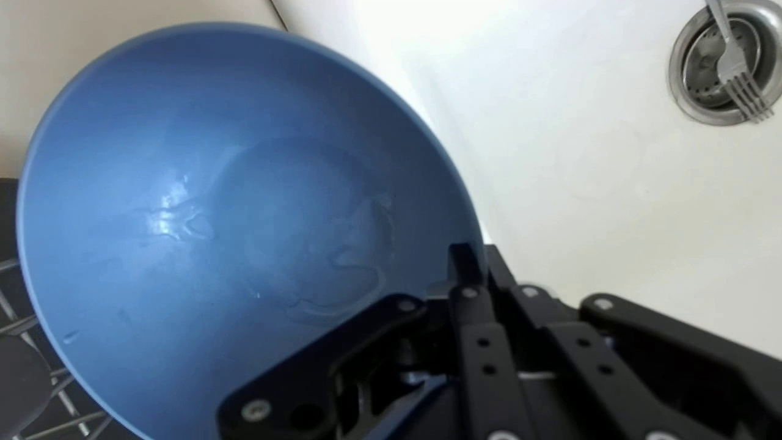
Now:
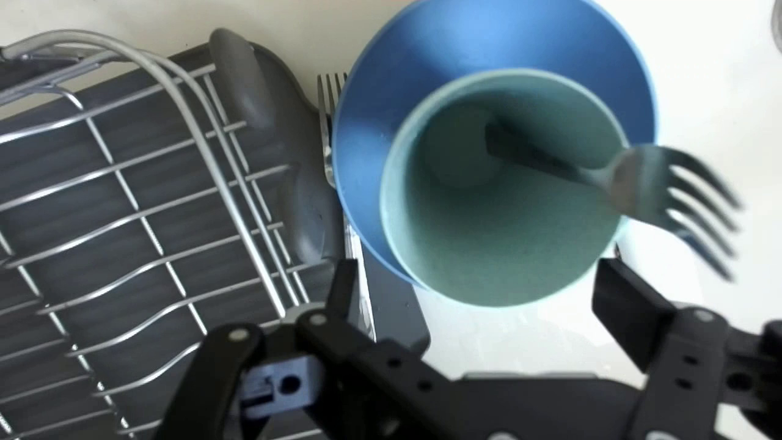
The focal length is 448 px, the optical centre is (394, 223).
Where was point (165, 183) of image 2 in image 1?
out of view
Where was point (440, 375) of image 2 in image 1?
on the gripper
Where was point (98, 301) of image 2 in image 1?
out of view
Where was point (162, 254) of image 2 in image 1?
out of view
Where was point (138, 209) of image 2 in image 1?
out of view
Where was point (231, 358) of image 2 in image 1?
on the gripper
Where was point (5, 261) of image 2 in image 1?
out of view
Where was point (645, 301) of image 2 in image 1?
on the gripper
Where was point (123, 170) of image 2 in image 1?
out of view
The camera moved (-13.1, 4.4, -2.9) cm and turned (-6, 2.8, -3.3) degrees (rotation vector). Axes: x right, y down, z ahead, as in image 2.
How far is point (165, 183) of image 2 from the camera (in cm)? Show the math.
Same point in image 1: out of view, so can't triangulate
Depth ≈ 26.5 cm
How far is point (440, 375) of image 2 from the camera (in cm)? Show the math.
Same point in image 1: it moves with the camera, so can't triangulate
Depth ≈ 8.8 cm
